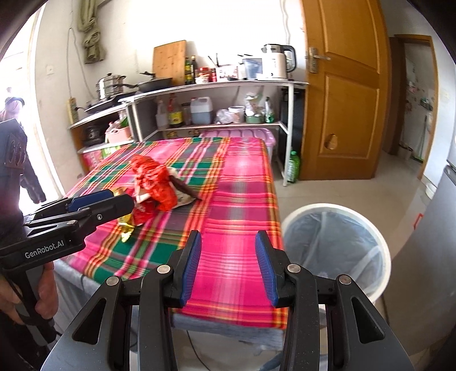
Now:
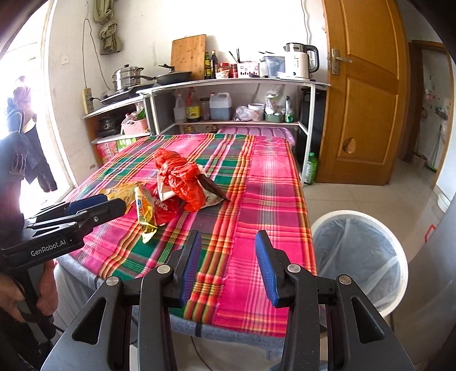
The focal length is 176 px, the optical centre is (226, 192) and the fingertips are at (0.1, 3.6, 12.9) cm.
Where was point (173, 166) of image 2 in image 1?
[146, 170]
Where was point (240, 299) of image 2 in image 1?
[208, 289]
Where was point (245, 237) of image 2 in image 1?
[214, 233]
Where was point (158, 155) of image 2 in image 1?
[134, 161]
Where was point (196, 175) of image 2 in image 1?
[167, 177]
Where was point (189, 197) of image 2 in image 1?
[162, 197]
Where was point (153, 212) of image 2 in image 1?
[131, 214]
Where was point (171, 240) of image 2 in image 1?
[147, 238]
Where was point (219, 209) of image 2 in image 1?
[191, 208]
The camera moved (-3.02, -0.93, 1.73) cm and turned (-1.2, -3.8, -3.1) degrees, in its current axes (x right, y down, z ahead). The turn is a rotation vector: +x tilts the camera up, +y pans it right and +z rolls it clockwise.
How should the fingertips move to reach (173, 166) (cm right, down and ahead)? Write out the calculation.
Same point in image 1: (146, 170)
Lens distortion: too large to triangulate
Estimated depth ≈ 26.0 cm
Right of the camera ≈ -8.3 cm
Down from the camera ≈ -3.9 cm
From the fingertips = (right, down, depth) - fingertips = (-8.3, -3.9, 26.0) - (0.1, 3.6, 12.9) = (-8.4, -7.5, 13.1) cm
Would closing now pinch that exact spot? no
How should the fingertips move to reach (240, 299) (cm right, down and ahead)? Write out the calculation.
Same point in image 1: (208, 289)
Lens distortion: too large to triangulate
Estimated depth ≈ 16.4 cm
Right of the camera ≈ 1.5 cm
Down from the camera ≈ 11.6 cm
From the fingertips = (right, down, depth) - fingertips = (1.5, 11.6, 16.4) - (0.1, 3.6, 12.9) = (1.4, 8.0, 3.5) cm
Would closing now pinch that exact spot? no
